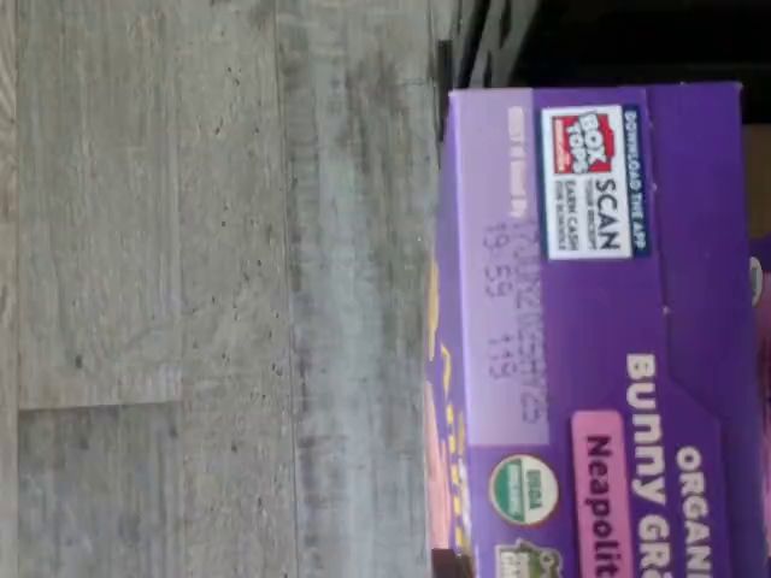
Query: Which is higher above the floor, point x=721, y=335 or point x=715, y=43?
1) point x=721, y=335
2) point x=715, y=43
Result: 1) point x=721, y=335
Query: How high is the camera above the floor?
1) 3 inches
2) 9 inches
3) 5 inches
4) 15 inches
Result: 4) 15 inches
